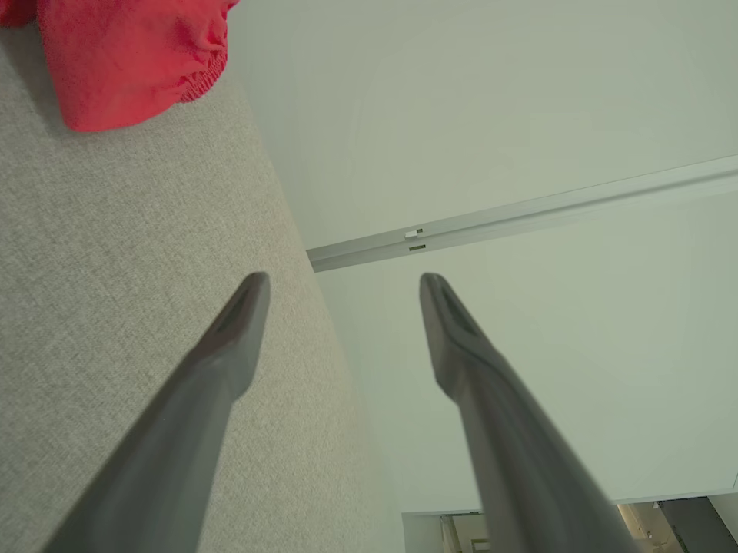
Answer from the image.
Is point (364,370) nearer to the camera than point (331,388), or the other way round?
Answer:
point (331,388)
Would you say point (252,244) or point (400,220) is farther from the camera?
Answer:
point (400,220)
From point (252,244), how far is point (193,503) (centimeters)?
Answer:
25.7 cm
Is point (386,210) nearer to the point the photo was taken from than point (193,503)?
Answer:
no
